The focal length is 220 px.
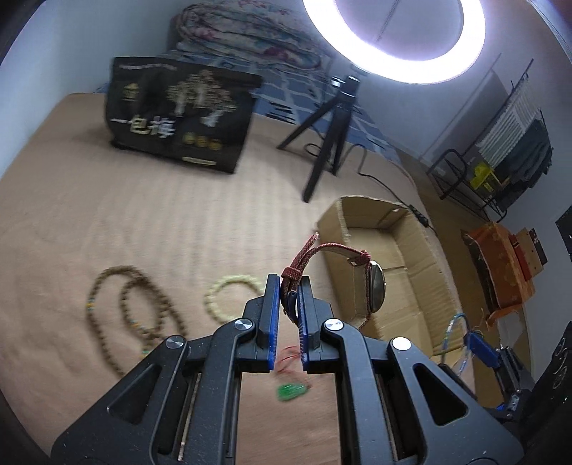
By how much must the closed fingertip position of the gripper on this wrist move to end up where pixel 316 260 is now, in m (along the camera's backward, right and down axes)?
(-0.150, 0.039, 0.010)

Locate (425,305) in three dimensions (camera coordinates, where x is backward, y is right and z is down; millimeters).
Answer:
(-284, 222, 126)

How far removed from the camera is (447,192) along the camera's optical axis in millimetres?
1446

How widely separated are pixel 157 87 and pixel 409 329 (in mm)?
486

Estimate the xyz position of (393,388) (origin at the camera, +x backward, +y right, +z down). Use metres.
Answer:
(-0.052, 0.036, 0.055)

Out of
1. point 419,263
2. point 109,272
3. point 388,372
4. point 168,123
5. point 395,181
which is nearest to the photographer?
point 388,372

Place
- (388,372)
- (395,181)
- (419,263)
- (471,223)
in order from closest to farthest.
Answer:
(388,372) < (419,263) < (395,181) < (471,223)

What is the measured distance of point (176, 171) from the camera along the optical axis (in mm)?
281

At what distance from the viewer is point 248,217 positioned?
28.3 cm

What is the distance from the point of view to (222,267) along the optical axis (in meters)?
0.230

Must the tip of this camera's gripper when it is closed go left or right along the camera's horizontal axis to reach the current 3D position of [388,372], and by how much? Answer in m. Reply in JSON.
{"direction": "right", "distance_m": 0.037}

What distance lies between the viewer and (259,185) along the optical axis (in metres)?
0.325

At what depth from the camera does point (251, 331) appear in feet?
0.247

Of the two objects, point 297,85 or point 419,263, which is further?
point 297,85

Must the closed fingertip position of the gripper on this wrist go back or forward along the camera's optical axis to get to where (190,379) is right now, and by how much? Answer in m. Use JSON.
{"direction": "back", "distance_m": 0.073}

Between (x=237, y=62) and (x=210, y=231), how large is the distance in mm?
854

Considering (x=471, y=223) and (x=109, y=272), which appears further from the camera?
(x=471, y=223)

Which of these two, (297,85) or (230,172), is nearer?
(230,172)

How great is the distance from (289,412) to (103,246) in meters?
0.263

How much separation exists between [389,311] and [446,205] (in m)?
1.744

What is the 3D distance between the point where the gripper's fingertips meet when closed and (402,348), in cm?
8.1

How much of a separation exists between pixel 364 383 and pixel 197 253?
216mm

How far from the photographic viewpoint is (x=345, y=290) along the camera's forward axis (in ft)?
0.780

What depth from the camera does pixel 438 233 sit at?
1.155 meters

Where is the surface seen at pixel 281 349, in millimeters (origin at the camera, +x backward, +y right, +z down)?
(-199, -5, 126)

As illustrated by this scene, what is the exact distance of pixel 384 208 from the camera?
0.320 metres

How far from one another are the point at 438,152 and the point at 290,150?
2118 millimetres
